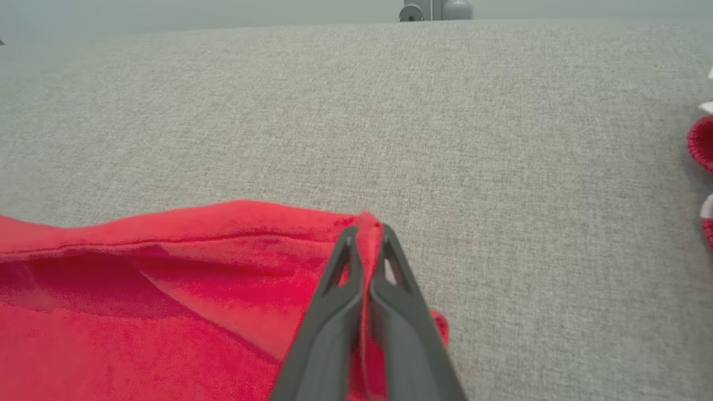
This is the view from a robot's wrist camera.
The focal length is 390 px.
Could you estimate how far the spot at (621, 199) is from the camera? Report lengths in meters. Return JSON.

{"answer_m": 0.168}

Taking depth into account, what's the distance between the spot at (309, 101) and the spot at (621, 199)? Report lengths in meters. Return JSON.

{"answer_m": 0.175}

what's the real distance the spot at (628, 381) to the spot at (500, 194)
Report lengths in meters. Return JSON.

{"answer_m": 0.086}

